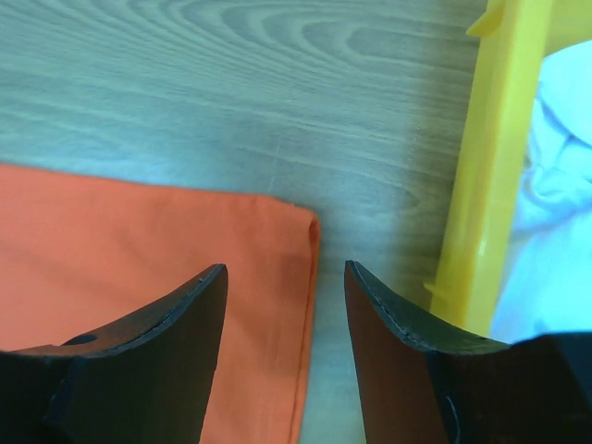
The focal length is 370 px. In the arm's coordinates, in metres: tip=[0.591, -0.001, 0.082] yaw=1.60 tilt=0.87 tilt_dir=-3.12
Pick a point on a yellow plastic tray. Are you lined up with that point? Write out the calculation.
Yellow plastic tray: at (519, 31)
Going straight down, the gripper lands at: (287, 261)
Gap right in the image ≈ 0.083 m
Gap up in the image ≈ 0.085 m
Image right, in the arm's axes = (cos(yaw), sin(yaw)) = (cos(1.60), sin(1.60)) = (-0.029, 1.000)
Image up, in the arm's axes = (-sin(yaw), cos(yaw)) = (-1.000, -0.029)
Move = gap right × image right + gap up × image up = 0.083 × (-0.029, 1.000) + 0.085 × (-1.000, -0.029) = (-0.087, 0.081) m
Goal = tip + move = (0.591, -0.001) + (-0.087, 0.081) = (0.504, 0.080) m
Distance to move = √((-0.087)² + 0.081²) = 0.119 m
Lined up (within 0.02 m)? 0.119 ≥ 0.02, so no
